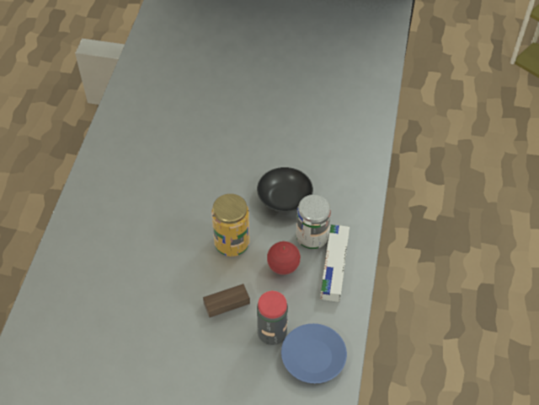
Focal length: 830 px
**Question:** From this vantage point, how far off is point (248,227) (cm)? Answer in JSON.
**Answer:** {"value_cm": 201}

**Question:** How far is the jar located at (272,317) from where the picture was taken (cm)? Answer in JSON.
**Answer:** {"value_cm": 182}

**Question:** What is the distance between the plate located at (314,353) and the jar located at (272,317), measured point to point (cm)? Answer in JSON.
**Answer:** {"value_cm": 16}

**Question:** How far is it from the bowl located at (284,189) over to point (299,173) (cm)? Answer in JSON.
**Answer:** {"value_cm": 6}

**Question:** Tell me the distance from the camera to the plate located at (314,353). (in cm) Answer in JSON.
**Answer:** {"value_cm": 190}

**Question:** Which object has the greater depth, point (399,161) or the bowl located at (284,189)? Answer in JSON.
**Answer:** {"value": "point (399,161)"}

**Question:** Can you tell how far point (299,173) is from the camera (cm)? Answer in JSON.
**Answer:** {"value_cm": 218}

